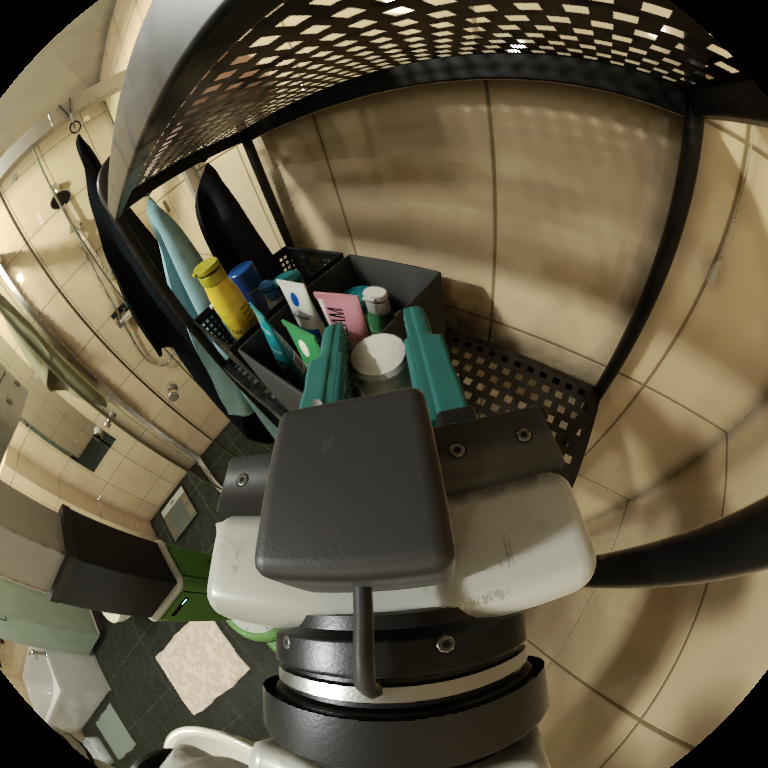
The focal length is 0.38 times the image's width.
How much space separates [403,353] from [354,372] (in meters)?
0.025

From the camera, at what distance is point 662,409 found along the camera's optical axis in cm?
27.5

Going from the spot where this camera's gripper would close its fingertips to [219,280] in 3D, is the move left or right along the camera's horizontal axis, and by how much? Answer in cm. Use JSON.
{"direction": "left", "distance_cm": 20.2}

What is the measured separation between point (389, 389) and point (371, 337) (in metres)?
0.029

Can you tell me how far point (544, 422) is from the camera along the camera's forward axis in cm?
6.7

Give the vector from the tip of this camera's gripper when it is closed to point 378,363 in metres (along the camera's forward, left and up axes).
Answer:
(-0.023, -0.001, -0.017)

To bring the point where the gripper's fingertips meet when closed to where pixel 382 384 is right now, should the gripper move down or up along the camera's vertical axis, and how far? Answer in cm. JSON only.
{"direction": "down", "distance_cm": 2.6}

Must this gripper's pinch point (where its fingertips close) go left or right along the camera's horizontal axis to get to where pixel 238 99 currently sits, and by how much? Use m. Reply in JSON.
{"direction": "left", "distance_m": 0.109}

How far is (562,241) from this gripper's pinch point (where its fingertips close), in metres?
0.248

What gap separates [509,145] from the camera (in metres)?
0.196

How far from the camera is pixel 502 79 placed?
4.99 inches

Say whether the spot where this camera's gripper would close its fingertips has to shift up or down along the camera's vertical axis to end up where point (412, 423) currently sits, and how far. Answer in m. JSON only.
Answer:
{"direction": "down", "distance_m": 0.033}

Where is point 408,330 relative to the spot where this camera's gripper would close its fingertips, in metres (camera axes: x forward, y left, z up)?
(-0.027, -0.014, -0.002)

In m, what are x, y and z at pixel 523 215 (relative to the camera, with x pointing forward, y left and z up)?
(0.250, -0.151, 0.182)

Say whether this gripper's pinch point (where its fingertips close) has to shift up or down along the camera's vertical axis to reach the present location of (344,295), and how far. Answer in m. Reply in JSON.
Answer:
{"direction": "up", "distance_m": 0.055}

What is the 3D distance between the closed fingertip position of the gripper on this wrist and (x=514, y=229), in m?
0.240

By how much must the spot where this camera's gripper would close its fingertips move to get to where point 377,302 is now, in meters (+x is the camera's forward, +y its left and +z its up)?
(0.152, 0.004, 0.063)

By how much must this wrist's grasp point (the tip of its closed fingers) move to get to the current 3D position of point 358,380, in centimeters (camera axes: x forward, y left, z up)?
(-2.1, 0.9, -2.4)

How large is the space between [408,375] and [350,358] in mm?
29

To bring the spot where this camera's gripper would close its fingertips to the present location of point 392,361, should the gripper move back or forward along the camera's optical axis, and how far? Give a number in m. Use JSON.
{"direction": "back", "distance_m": 0.024}
